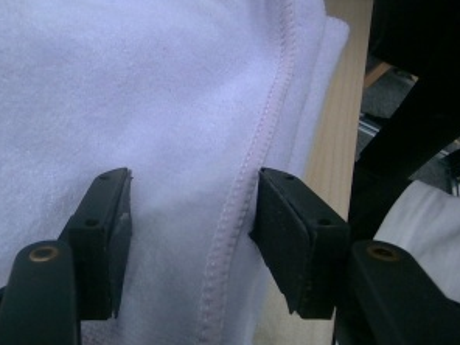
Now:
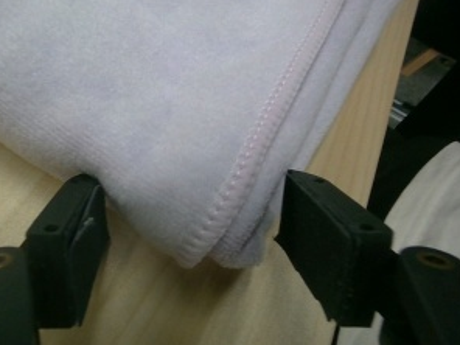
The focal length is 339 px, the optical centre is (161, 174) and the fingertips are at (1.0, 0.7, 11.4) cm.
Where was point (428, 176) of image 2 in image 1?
[395, 219]
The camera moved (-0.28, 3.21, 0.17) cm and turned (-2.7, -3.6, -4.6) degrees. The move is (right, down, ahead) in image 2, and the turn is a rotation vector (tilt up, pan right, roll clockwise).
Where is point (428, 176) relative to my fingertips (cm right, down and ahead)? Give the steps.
In image 1: (395, 219)
Lens distortion: small
Corrected for the turn = (395, 219) rotated by (2.7, 3.6, 4.6) degrees = (422, 225)
Parallax in y = 225 - 176 = 49 px
Pixels from centre = 225 - 174 = 51 px
Depth = (focal length * move down - pixels from centre * move ahead) / parallax = (339 * 3.21 - 51 * 0.17) / 49 = (1088.19 - 8.67) / 49 = 1079.52 / 49 = 22.0 cm
Right of the camera ~ 17.5 cm
Down from the camera ~ 0.1 cm
Offset = (right, down, depth) - fingertips = (17.5, 0.1, 22.0) - (1.0, 0.7, 11.4) = (16.5, -0.6, 10.6) cm
Between the fingers? no
